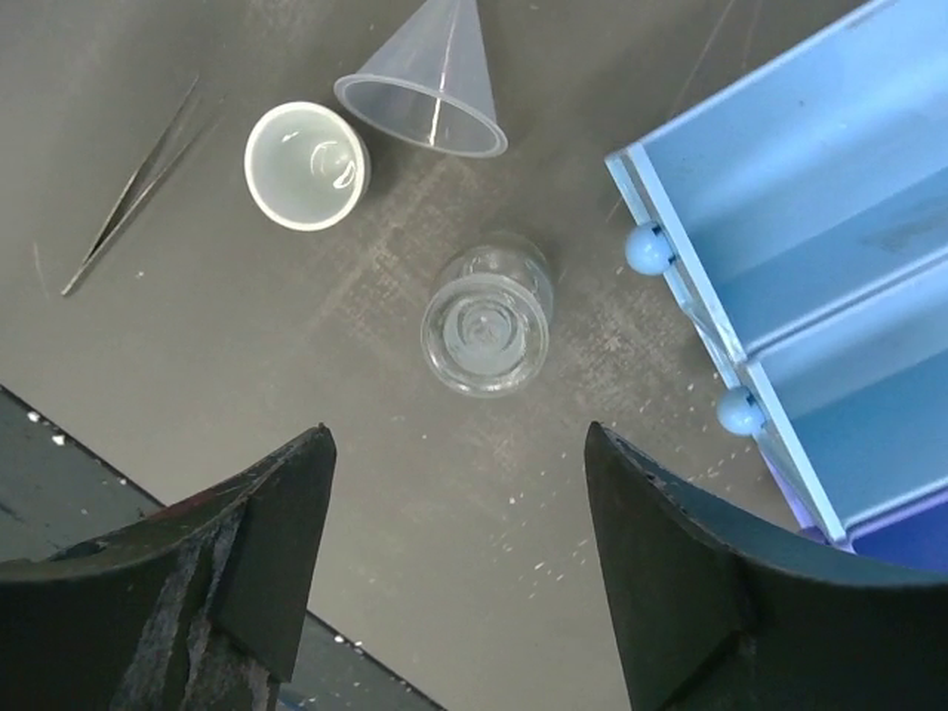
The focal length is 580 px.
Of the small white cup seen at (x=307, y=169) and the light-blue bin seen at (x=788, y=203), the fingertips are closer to the small white cup.
